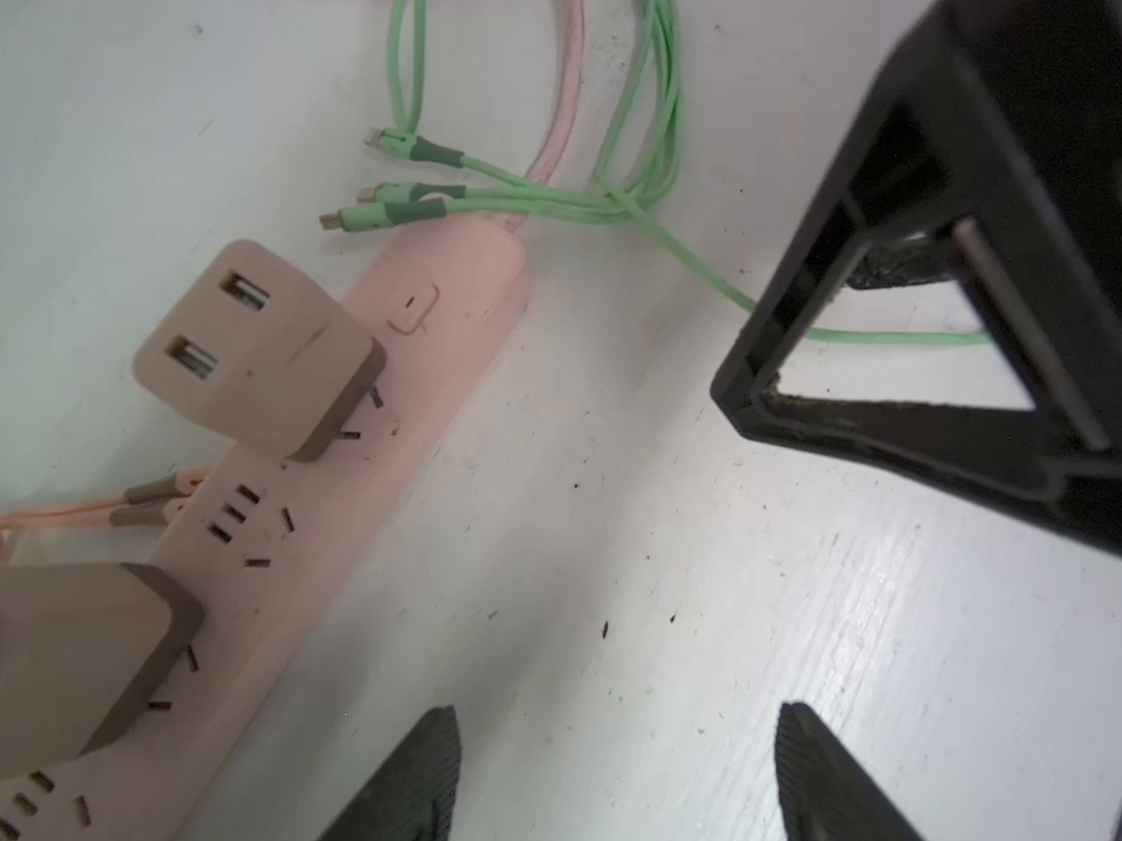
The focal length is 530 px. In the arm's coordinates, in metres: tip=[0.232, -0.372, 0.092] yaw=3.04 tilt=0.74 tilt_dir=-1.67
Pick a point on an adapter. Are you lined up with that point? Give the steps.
Adapter: pixel (44, 663)
Going straight down, the gripper lands at: (624, 668)
Offset right in the image ≈ -0.124 m
Offset up in the image ≈ 0.011 m
Image right, in the arm's axes = (cos(yaw), sin(yaw)) = (cos(3.04), sin(3.04)) = (-0.995, 0.101)
Image up, in the arm's axes = (-sin(yaw), cos(yaw)) = (-0.101, -0.995)
Move = offset right × image right + offset up × image up = -0.124 × (-0.995, 0.101) + 0.011 × (-0.101, -0.995) = (0.122, -0.023) m
Target = tip + move = (0.232, -0.372) + (0.122, -0.023) = (0.354, -0.395) m
Distance to move = √(0.122² + (-0.023)²) = 0.124 m
Lined up (within 0.02 m)? 0.124 ≥ 0.02, so no
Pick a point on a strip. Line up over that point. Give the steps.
Strip: pixel (336, 492)
Going straight down, the gripper lands at: (624, 668)
Offset right in the image ≈ -0.087 m
Offset up in the image ≈ 0.050 m
Image right, in the arm's axes = (cos(yaw), sin(yaw)) = (cos(3.04), sin(3.04)) = (-0.995, 0.101)
Image up, in the arm's axes = (-sin(yaw), cos(yaw)) = (-0.101, -0.995)
Move = offset right × image right + offset up × image up = -0.087 × (-0.995, 0.101) + 0.050 × (-0.101, -0.995) = (0.082, -0.059) m
Target = tip + move = (0.232, -0.372) + (0.082, -0.059) = (0.314, -0.431) m
Distance to move = √(0.082² + (-0.059)²) = 0.101 m
Lined up already (within 0.02 m)? 0.101 ≥ 0.02, so no
